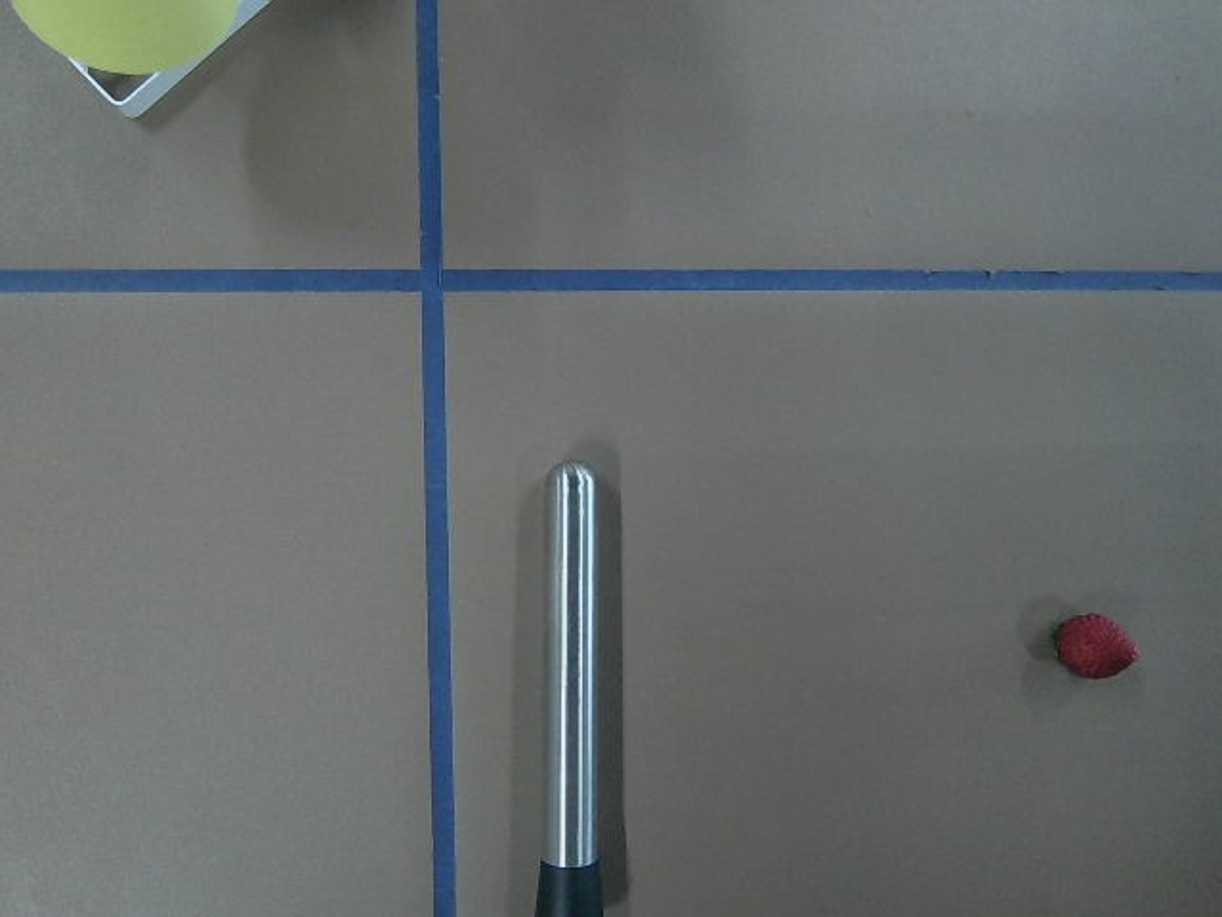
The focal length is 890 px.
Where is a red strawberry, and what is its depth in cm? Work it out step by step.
Pixel: (1096, 648)
Edges: (1070, 670), (1116, 624)
Apparent size = sqrt((1116 - 1070)^2 + (670 - 624)^2) = 65 px
Real size ≈ 3.0 cm
Distance from the camera = focal length * real size / apparent size = 890 * 3.0 / 65 = 41.1 cm
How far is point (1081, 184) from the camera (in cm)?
43.5
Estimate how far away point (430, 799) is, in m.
0.395
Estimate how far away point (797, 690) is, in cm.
41.4
